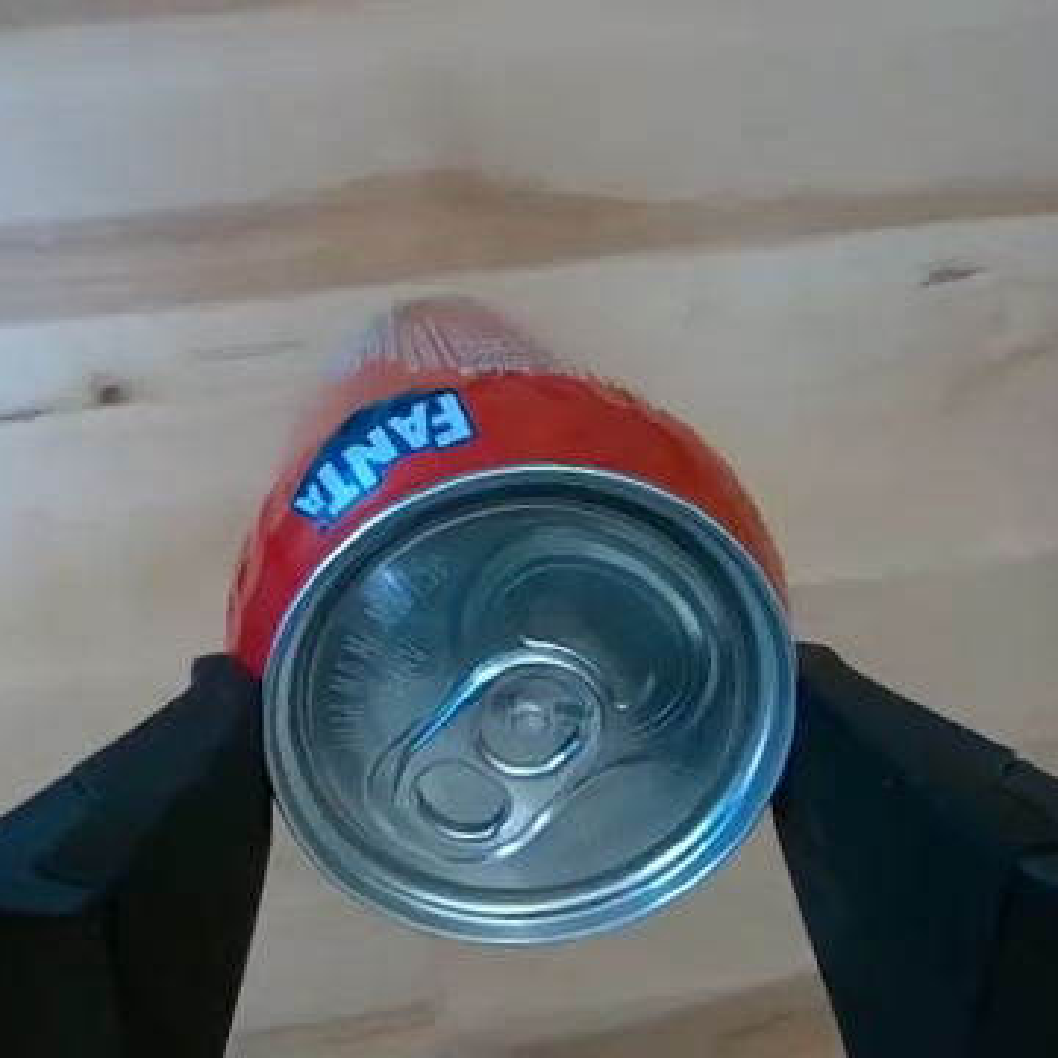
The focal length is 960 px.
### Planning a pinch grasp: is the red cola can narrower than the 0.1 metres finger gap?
yep

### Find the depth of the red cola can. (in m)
0.095 metres

